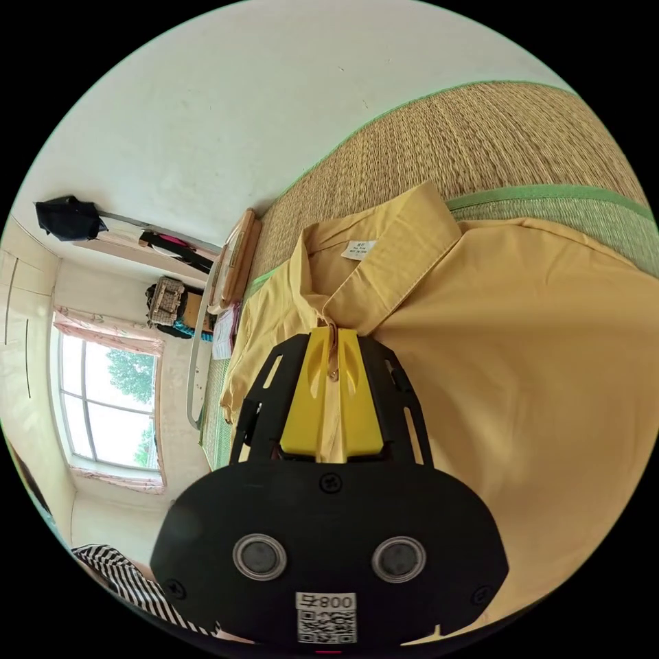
**closer one? the surface at (488, 373) / the surface at (239, 242)**
surface at (488, 373)

**Let me know the depth of the surface at (441, 379). Report lengths in inches.**
5.0

**How far off is the surface at (500, 279) from whoever took this picture in inches?**
4.1

**Is the distance from the camera to the surface at (201, 233) smaller than the distance from the camera to the surface at (419, 279)? Yes or no?**
no

**the depth at the surface at (182, 442) in inches?**
95.3

